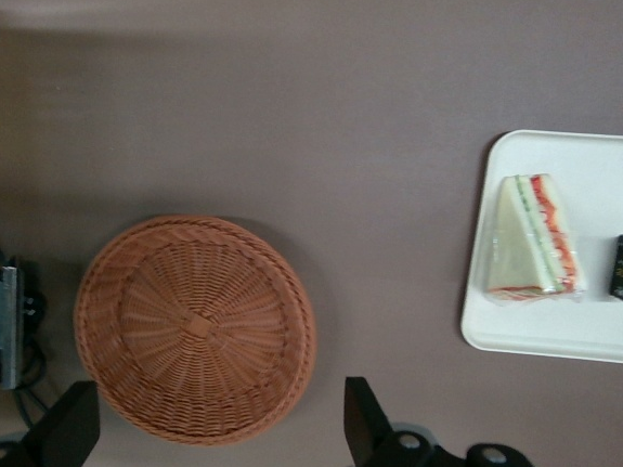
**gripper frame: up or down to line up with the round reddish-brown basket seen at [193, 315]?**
down

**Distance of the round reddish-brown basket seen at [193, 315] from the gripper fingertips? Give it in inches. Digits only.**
15.4

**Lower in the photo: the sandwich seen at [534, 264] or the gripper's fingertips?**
the gripper's fingertips

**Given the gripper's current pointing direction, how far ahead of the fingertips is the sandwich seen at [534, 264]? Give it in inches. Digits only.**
10.3

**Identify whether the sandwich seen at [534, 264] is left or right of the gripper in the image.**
right

